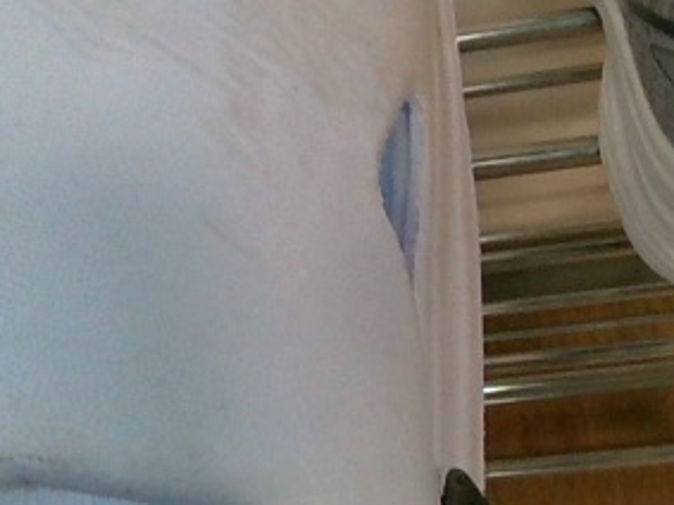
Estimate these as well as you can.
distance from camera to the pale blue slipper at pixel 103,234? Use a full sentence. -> The depth of the pale blue slipper at pixel 103,234 is 3.1 inches.
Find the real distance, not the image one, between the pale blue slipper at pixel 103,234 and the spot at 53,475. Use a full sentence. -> Measured in 3D, the distance from the pale blue slipper at pixel 103,234 to the spot at 53,475 is 0.8 inches.
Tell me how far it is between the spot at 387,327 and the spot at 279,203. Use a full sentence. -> The straight-line distance between the spot at 387,327 and the spot at 279,203 is 0.6 inches.
